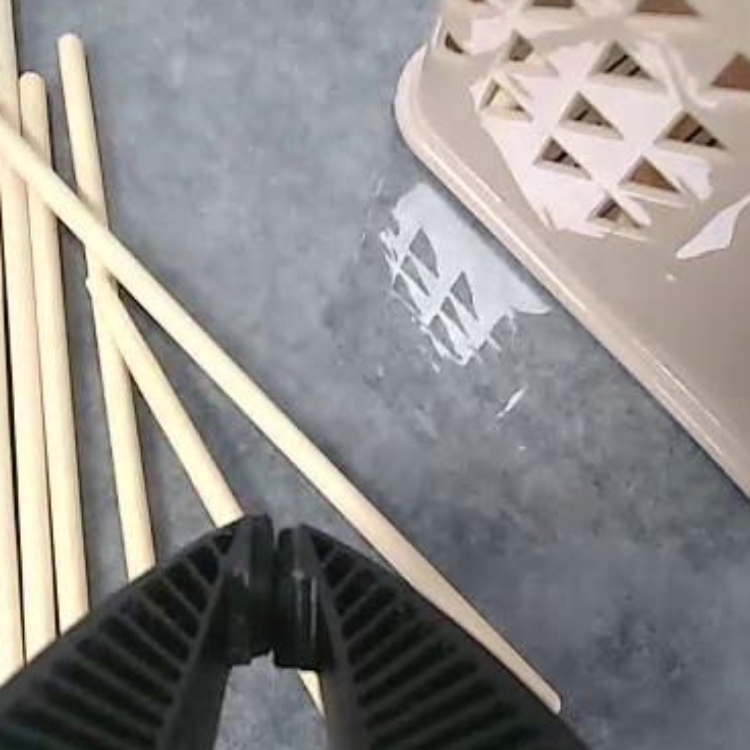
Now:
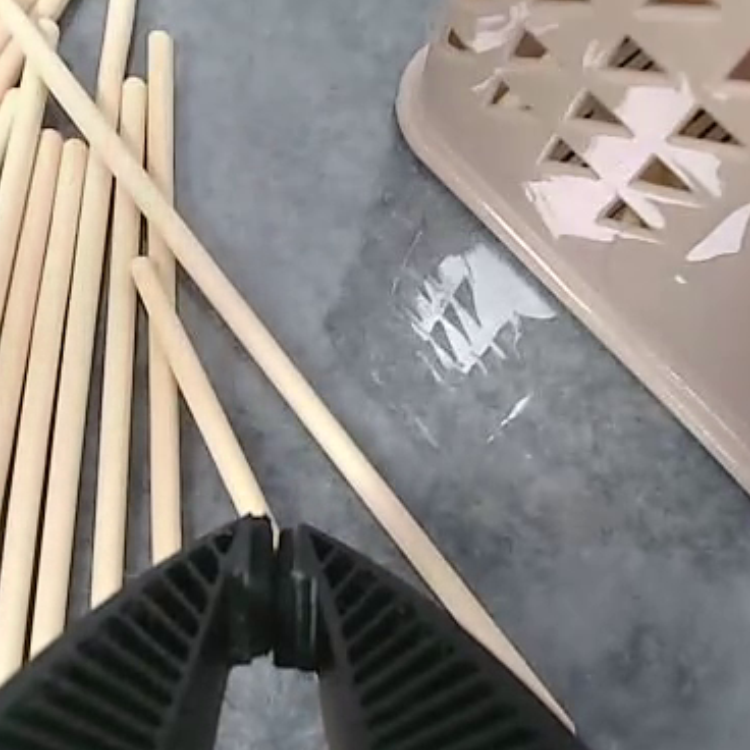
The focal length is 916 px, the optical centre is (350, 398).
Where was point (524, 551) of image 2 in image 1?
[518, 539]
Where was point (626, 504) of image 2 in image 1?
[617, 494]
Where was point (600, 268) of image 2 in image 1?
[592, 264]
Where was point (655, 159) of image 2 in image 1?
[643, 161]
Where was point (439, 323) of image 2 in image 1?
[437, 317]
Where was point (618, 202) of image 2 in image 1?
[609, 202]
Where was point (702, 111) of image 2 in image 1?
[687, 116]
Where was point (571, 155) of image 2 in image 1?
[564, 156]
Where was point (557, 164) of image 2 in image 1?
[550, 163]
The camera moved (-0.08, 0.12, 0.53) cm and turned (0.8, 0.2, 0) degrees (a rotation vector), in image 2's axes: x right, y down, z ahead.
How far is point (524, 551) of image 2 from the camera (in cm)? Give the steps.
In image 1: (518, 539)
Lens distortion: small
Corrected for the turn = (518, 539) rotated by (-0.8, -0.2, 0) degrees = (515, 552)
Disparity in x = 515 − 524 = -9 px, too small to triangulate
Depth by eye ≈ 18.9 cm
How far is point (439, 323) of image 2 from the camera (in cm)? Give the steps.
In image 1: (437, 317)
Lens distortion: small
Corrected for the turn = (437, 317) rotated by (-0.8, -0.2, 0) degrees = (434, 330)
Disparity in y = 330 − 323 = 7 px, too small to triangulate
Depth by eye ≈ 19.9 cm
